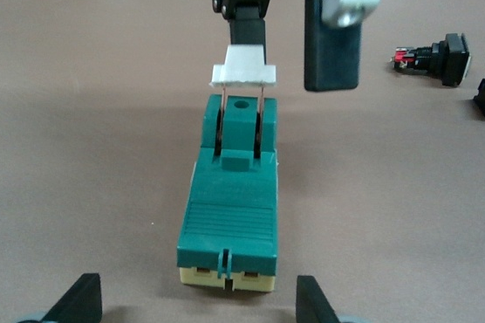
You're trying to reach the load switch at (230,207). Move left or right?
a) left
b) right
b

